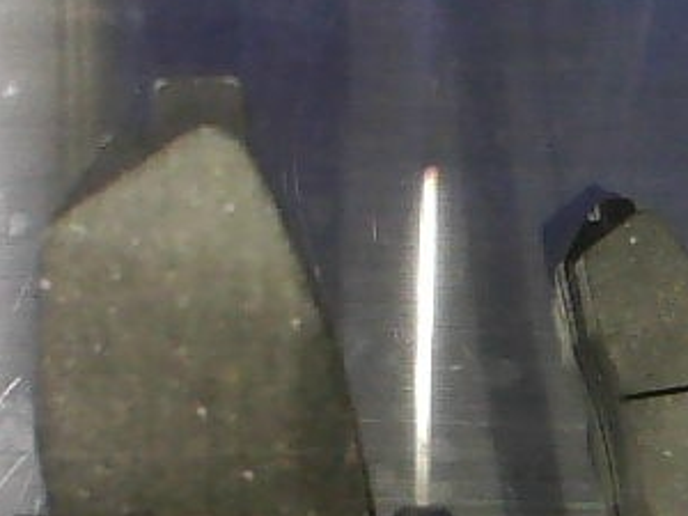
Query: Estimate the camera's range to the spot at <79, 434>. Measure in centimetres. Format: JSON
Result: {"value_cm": 11.7}
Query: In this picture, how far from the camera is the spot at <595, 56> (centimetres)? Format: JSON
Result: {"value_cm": 34.1}
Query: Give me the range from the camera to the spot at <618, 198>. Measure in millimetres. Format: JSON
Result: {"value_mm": 319}
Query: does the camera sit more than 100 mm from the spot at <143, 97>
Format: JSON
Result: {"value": true}
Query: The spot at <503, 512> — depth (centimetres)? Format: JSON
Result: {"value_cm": 28.2}
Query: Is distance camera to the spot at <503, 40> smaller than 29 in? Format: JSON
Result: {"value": true}
